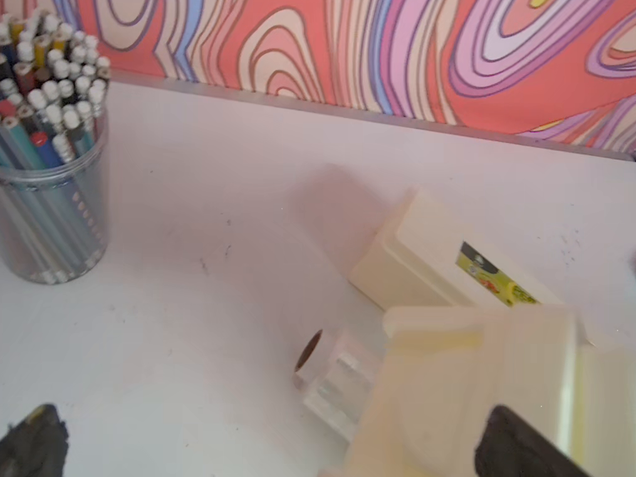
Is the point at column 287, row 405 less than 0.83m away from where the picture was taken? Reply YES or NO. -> YES
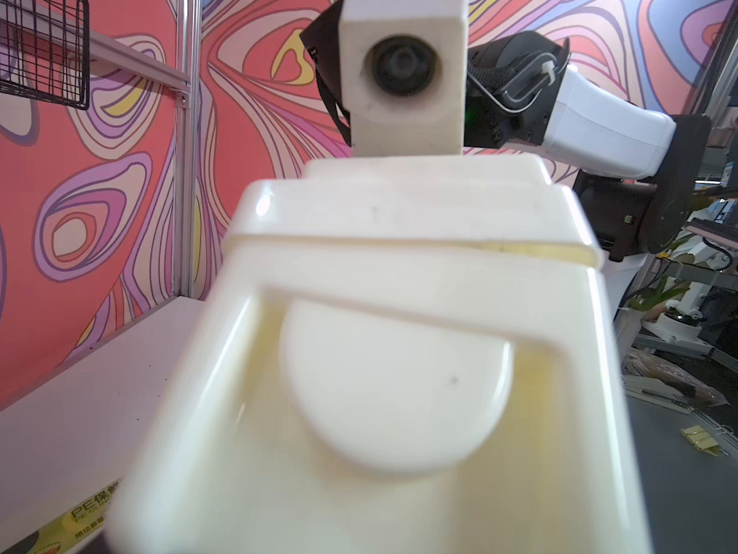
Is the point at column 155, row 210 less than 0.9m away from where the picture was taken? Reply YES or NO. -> YES
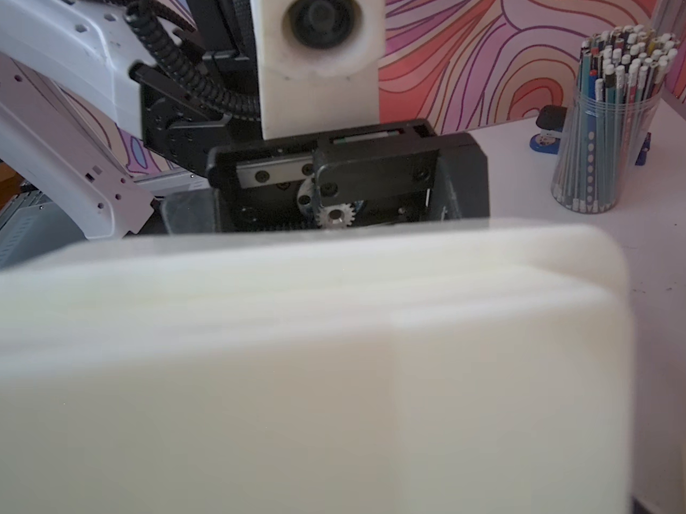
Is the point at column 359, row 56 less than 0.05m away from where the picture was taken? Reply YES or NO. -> NO
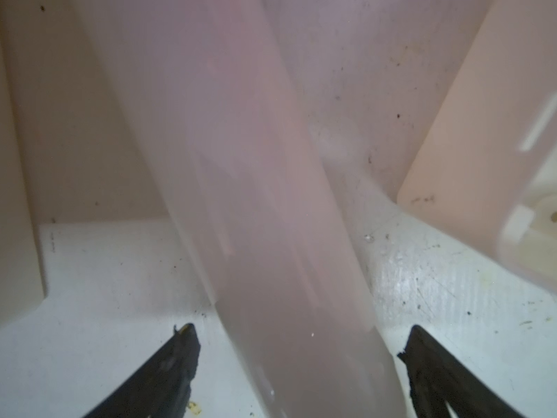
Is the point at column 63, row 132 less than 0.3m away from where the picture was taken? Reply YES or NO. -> YES
